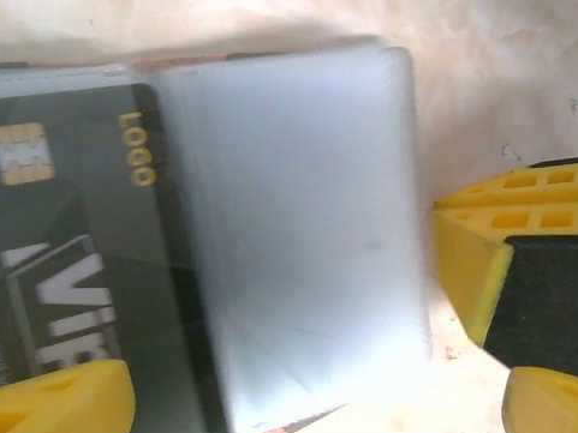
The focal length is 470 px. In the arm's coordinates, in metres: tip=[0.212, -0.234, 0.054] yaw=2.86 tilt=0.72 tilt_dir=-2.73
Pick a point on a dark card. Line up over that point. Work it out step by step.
Dark card: pixel (59, 247)
Where the gripper would land: (250, 348)
Gap right in the picture ≈ -0.042 m
Gap up in the picture ≈ 0.027 m
Picture right, in the arm's axes = (cos(yaw), sin(yaw)) = (cos(2.86), sin(2.86)) = (-0.961, 0.278)
Picture up, in the arm's axes = (-sin(yaw), cos(yaw)) = (-0.278, -0.961)
Move = gap right × picture right + gap up × picture up = -0.042 × (-0.961, 0.278) + 0.027 × (-0.278, -0.961) = (0.033, -0.038) m
Target = tip + move = (0.212, -0.234) + (0.033, -0.038) = (0.245, -0.272) m
Length of the move = √(0.033² + (-0.038)²) = 0.050 m
Lined up before the move (within 0.02 m)? 0.050 ≥ 0.02, so no
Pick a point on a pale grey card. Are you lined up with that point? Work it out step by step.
Pale grey card: pixel (298, 235)
Where the gripper would land: (250, 348)
Gap right in the picture ≈ 0.014 m
Gap up in the picture ≈ 0.028 m
Picture right, in the arm's axes = (cos(yaw), sin(yaw)) = (cos(2.86), sin(2.86)) = (-0.961, 0.278)
Picture up, in the arm's axes = (-sin(yaw), cos(yaw)) = (-0.278, -0.961)
Move = gap right × picture right + gap up × picture up = 0.014 × (-0.961, 0.278) + 0.028 × (-0.278, -0.961) = (-0.021, -0.023) m
Target = tip + move = (0.212, -0.234) + (-0.021, -0.023) = (0.191, -0.257) m
Length of the move = √((-0.021)² + (-0.023)²) = 0.031 m
Lined up (within 0.02 m)? 0.031 ≥ 0.02, so no
